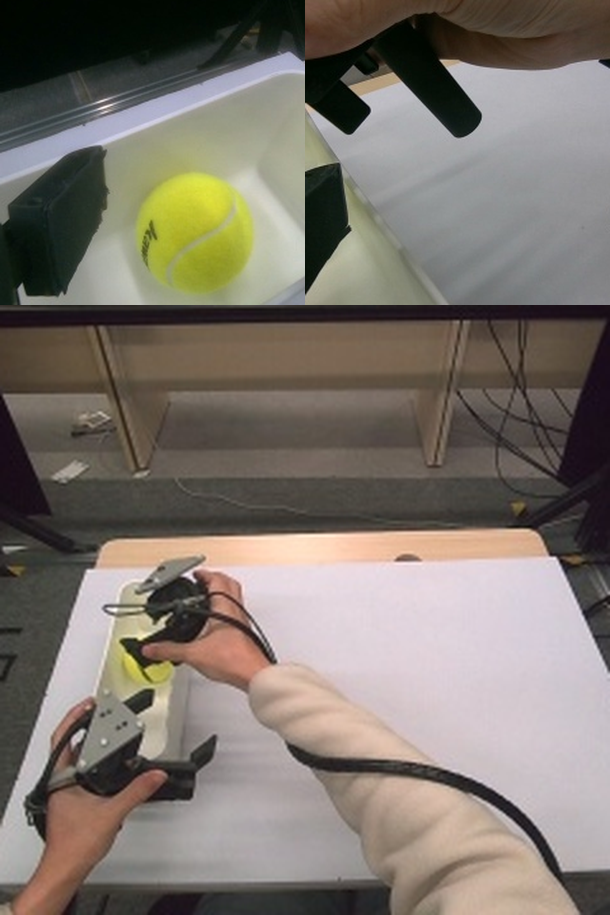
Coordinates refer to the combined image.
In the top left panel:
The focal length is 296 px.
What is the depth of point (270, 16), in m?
1.295
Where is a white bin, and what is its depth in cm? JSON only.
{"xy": [282, 102], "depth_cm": 19.4}
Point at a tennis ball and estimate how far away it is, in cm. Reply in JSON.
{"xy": [197, 232], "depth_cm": 15.0}
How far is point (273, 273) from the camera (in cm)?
19.5
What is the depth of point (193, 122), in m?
0.163
